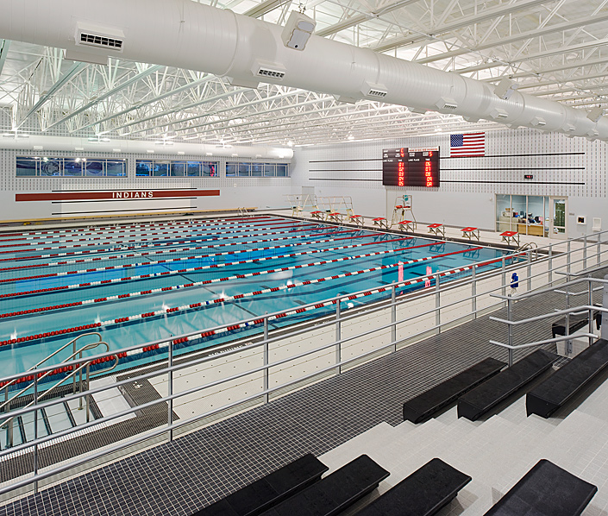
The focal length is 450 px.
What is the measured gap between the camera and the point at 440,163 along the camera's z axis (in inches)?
885

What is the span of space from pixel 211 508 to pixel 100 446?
73.3 inches

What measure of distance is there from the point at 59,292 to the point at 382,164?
19.3 meters

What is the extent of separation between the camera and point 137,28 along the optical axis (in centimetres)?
426

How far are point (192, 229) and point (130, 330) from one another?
14.0 meters

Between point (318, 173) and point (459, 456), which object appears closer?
point (459, 456)

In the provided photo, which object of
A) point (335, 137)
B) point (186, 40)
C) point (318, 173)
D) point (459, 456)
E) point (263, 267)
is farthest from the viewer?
point (318, 173)

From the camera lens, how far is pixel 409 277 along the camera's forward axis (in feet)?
42.5

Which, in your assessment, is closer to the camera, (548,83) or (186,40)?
(186,40)

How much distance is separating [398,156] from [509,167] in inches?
252

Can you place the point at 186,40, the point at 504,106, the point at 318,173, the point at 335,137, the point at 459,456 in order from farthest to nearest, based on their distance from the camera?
the point at 318,173 → the point at 335,137 → the point at 504,106 → the point at 186,40 → the point at 459,456

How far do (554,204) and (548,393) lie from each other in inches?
669

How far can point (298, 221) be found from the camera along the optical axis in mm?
25719

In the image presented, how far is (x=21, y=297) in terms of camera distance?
10492mm

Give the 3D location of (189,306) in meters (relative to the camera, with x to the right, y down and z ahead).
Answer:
(-2.52, 1.07, 9.80)

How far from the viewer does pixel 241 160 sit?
1208 inches

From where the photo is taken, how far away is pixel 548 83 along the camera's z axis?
9875 mm

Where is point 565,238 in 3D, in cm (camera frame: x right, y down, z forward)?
(1035, -77, 1766)

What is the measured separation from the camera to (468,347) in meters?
5.36

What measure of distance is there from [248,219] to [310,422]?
23.5 metres

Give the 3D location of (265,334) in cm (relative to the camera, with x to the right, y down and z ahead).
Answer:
(-35, 70, 407)

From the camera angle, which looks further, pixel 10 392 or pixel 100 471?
pixel 10 392

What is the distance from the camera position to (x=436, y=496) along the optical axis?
2.39 m
